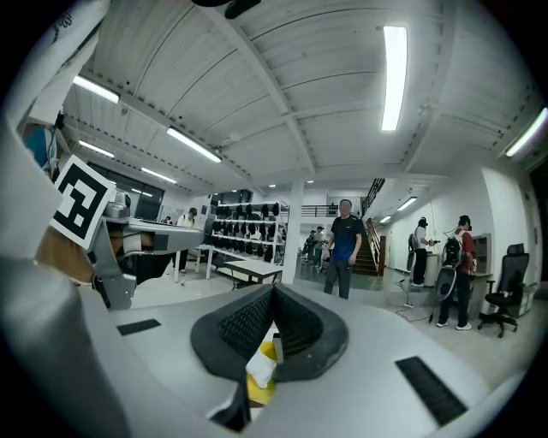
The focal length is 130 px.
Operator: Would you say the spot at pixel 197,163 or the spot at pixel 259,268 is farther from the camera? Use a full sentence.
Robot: Given the spot at pixel 197,163 and the spot at pixel 259,268, the farther one from the lens is the spot at pixel 197,163.
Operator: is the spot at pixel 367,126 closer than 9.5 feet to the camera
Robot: Yes.
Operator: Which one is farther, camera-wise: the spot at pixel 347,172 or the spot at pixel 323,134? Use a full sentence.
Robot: Out of the spot at pixel 347,172 and the spot at pixel 323,134, the one further from the camera is the spot at pixel 347,172.
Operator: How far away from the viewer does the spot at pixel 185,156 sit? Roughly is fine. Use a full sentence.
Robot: The spot at pixel 185,156 has a depth from the camera of 9 feet.
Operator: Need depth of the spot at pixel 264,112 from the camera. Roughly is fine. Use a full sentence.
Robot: The distance from the camera to the spot at pixel 264,112 is 5 feet.
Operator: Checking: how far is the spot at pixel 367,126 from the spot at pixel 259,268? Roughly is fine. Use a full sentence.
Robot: A string stretched from the spot at pixel 367,126 to the spot at pixel 259,268 would measure 9 feet.
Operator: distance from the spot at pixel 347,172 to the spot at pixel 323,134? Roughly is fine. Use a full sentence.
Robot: From the spot at pixel 347,172 to the spot at pixel 323,134 it is 3 feet.
